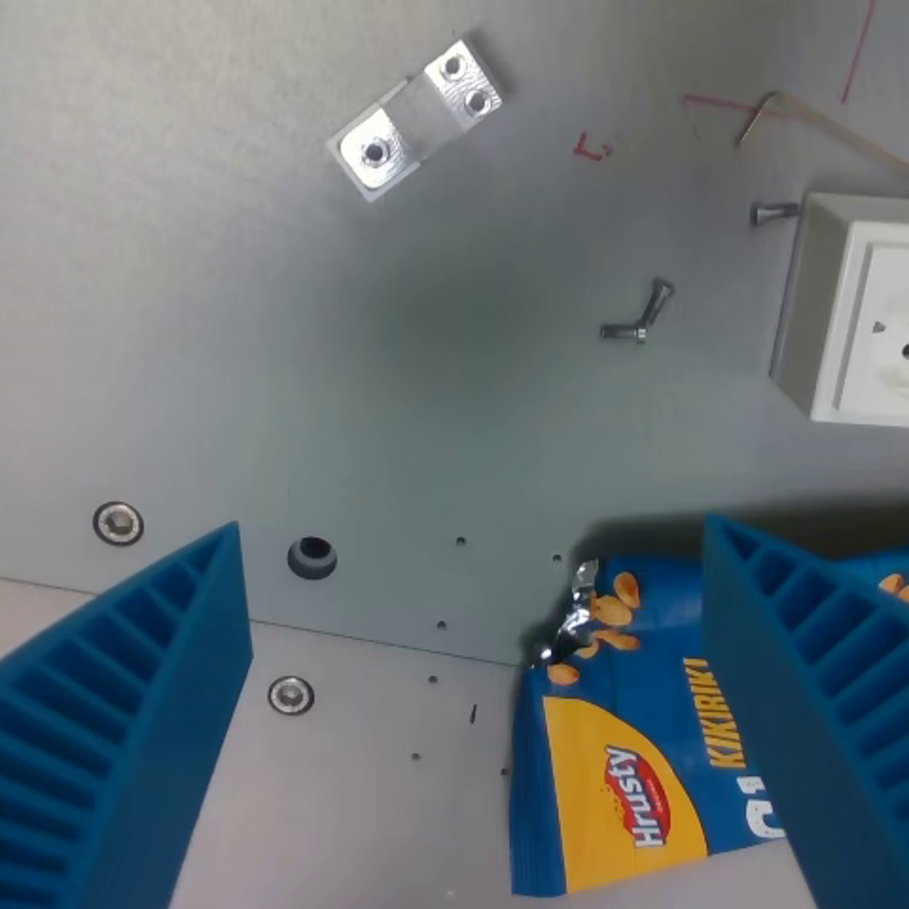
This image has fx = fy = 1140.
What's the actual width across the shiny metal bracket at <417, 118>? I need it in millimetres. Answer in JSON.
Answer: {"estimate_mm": 21}
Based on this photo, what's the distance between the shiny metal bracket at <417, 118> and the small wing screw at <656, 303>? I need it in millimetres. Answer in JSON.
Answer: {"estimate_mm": 102}
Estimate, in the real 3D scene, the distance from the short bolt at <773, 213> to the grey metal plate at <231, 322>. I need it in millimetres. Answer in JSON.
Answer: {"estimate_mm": 184}
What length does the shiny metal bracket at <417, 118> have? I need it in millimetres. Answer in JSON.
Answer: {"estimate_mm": 53}
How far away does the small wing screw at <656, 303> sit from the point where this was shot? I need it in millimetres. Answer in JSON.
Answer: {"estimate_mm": 386}
